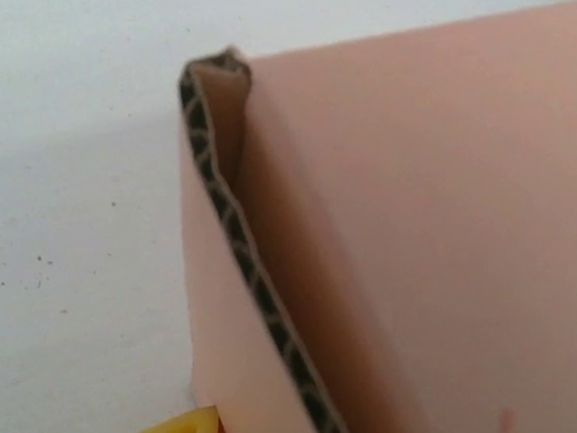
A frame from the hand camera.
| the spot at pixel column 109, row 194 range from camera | 0.150 m |
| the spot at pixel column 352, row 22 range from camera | 0.212 m |
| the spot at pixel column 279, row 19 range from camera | 0.205 m |
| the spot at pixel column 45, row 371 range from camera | 0.121 m |
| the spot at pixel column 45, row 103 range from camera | 0.163 m |
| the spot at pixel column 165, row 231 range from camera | 0.147 m |
